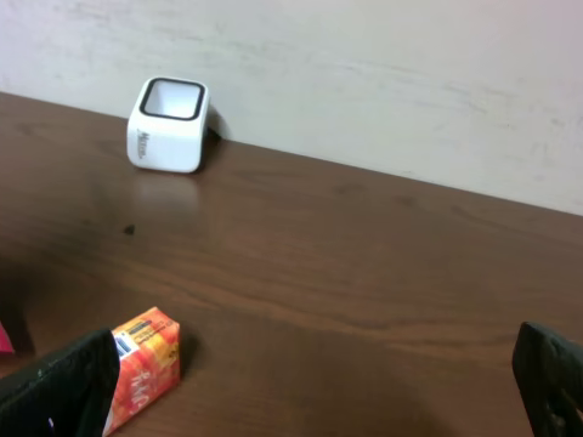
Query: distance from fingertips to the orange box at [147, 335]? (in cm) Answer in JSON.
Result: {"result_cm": 15.9}
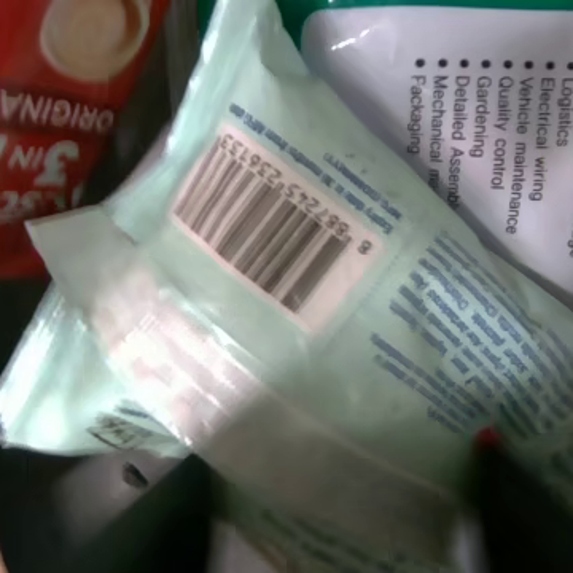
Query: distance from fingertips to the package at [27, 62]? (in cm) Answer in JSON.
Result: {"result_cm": 8.1}
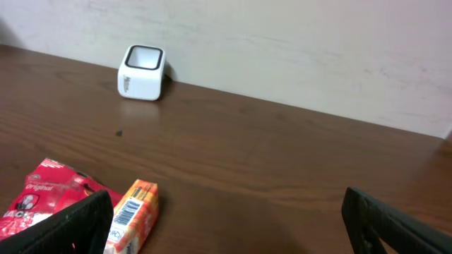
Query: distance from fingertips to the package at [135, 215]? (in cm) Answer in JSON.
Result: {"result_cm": 14.7}
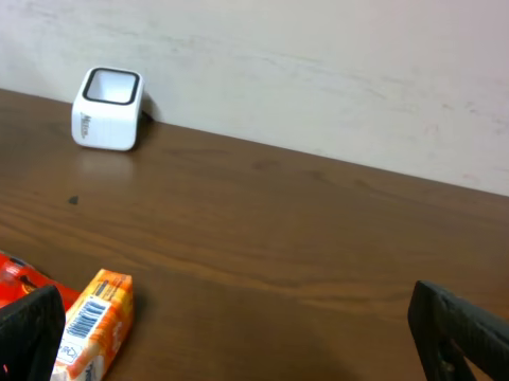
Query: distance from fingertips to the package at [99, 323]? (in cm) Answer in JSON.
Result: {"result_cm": 14.7}
